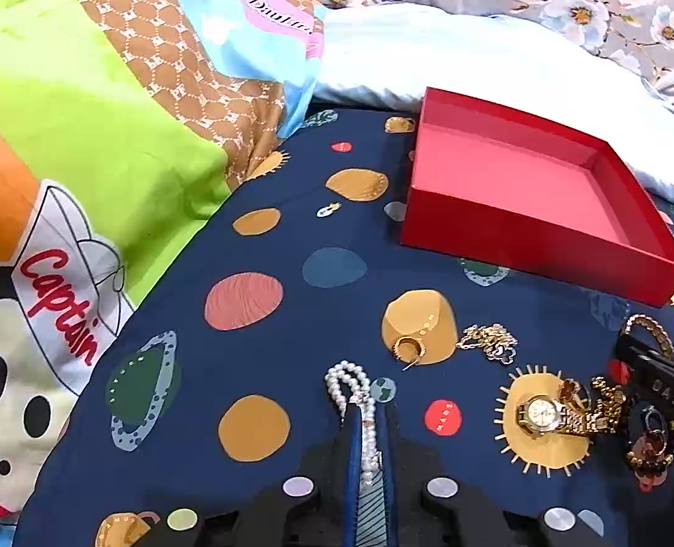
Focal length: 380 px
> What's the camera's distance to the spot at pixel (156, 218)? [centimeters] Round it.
23
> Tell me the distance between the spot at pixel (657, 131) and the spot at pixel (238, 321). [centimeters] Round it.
88
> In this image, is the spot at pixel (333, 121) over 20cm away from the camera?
Yes
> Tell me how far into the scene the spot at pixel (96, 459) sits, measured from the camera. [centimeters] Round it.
15
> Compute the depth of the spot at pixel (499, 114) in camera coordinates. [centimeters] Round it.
39
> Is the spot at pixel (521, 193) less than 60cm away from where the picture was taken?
Yes
